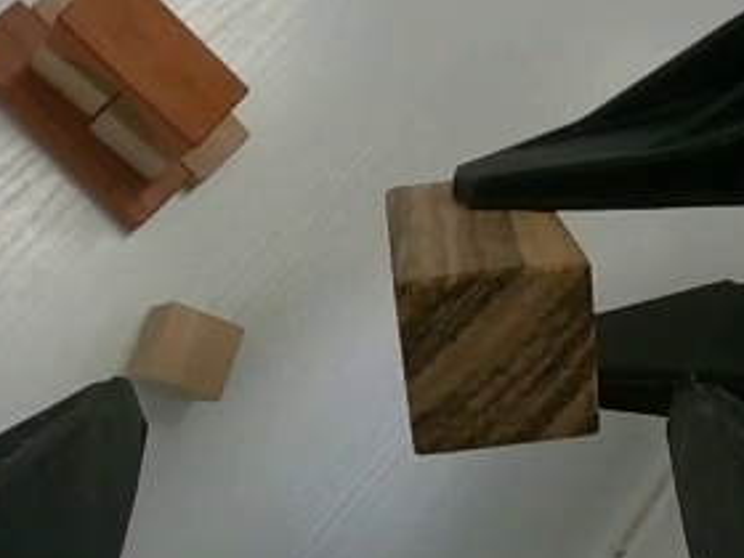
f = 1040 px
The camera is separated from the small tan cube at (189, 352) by 380 millimeters.
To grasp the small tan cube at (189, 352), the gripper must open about 36 millimeters.
